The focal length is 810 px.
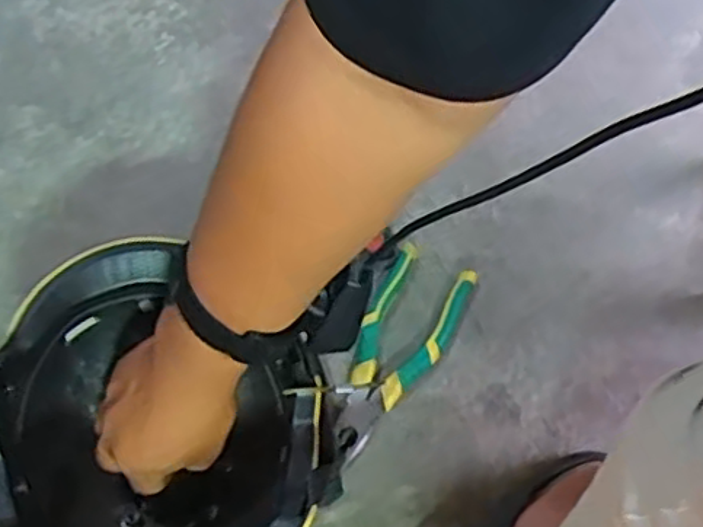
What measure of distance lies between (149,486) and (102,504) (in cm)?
6.2

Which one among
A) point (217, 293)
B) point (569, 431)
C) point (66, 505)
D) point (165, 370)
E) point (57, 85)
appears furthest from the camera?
point (57, 85)

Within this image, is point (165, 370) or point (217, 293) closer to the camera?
point (217, 293)

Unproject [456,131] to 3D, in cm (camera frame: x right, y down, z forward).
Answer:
(4.5, -5.6, 34.7)

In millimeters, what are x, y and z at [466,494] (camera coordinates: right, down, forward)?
(89, 178, 614)

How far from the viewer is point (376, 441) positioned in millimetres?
632

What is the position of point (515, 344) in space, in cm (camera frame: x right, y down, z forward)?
(13.6, 6.7, 66.5)

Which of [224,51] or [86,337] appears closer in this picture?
[86,337]

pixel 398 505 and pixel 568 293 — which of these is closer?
pixel 398 505

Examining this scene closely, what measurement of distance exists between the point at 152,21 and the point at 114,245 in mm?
345

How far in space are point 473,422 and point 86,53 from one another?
1.697ft

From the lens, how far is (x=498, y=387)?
64.8 centimetres

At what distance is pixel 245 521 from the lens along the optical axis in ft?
1.84

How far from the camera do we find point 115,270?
0.57 m

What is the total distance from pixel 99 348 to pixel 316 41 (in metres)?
0.36

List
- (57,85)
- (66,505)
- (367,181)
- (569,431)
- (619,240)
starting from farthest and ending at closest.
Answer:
1. (57,85)
2. (619,240)
3. (569,431)
4. (66,505)
5. (367,181)

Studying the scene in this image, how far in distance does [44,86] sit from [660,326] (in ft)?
1.99

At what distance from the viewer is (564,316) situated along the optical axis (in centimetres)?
67.9

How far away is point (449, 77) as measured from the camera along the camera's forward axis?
0.30 metres

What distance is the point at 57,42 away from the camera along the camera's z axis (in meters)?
0.82

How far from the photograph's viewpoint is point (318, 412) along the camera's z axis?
1.750 ft

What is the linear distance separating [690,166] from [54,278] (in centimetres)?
55.2

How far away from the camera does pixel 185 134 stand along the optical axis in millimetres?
770
